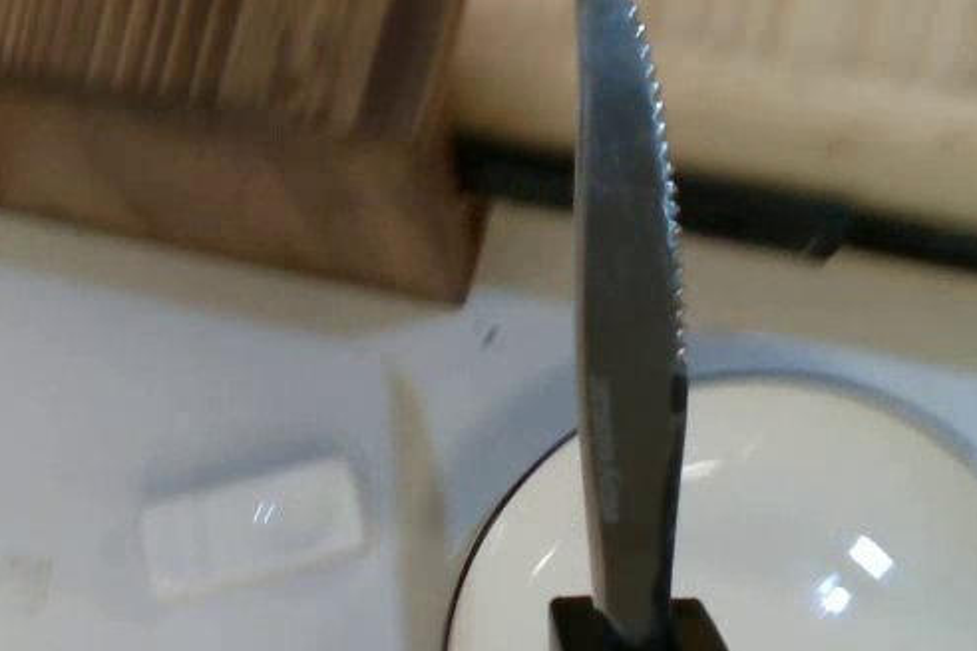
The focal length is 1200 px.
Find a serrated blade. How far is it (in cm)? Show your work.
Pixel: (625, 212)
Edges: (577, 315), (678, 312)
Apparent size = √((678 - 577)² + (315 - 312)²) = 101 px
Physical size ≈ 1.3 cm
Depth = focal length · physical size / apparent size = 1200 · 1.3 / 101 = 15.4 cm
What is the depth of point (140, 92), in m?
0.295
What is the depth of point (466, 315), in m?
0.412
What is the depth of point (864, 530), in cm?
37.3
